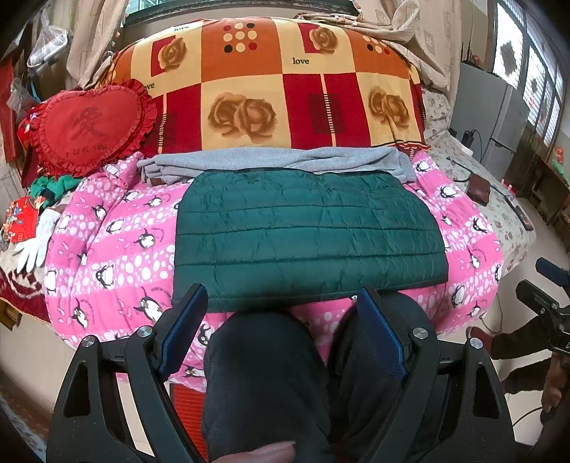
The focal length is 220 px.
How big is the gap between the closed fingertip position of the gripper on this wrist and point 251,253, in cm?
11.3

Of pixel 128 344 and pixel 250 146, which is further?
pixel 250 146

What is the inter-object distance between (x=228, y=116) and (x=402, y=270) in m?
0.600

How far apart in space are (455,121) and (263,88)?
97.3 cm

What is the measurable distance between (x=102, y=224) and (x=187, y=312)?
0.506 m

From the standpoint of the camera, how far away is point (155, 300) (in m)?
0.282

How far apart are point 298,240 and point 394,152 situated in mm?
284

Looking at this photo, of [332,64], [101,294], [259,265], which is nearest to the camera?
[259,265]

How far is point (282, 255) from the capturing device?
23.4cm

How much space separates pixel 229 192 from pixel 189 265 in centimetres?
11.5

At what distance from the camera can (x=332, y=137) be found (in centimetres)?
63.5

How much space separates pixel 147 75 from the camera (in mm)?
483

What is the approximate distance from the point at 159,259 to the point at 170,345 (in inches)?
11.99

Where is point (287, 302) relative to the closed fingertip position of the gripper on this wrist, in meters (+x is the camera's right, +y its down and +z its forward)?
(0.006, 0.039, 0.099)

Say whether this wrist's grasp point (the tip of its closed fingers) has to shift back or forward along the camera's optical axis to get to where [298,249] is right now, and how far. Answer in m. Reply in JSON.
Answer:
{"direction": "forward", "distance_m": 0.107}

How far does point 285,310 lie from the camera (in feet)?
0.806

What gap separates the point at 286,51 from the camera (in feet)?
1.730

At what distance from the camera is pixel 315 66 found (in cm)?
55.7

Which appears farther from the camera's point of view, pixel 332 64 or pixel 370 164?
pixel 332 64

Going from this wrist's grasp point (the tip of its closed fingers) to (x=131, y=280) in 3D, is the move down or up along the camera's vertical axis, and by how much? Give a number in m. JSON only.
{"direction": "down", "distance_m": 0.042}

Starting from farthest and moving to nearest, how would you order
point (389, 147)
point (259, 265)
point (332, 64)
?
point (332, 64) > point (389, 147) > point (259, 265)

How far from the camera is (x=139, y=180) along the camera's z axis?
0.543 metres

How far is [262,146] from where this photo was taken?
60.9 cm

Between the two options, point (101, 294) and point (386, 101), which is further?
point (386, 101)

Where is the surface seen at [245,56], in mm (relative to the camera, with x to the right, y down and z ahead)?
(-116, -556, 517)

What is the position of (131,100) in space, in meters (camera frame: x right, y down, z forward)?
(-0.477, -0.421, 0.476)

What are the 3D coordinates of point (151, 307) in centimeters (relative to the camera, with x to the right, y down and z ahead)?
(-19.6, 11.1, 27.5)
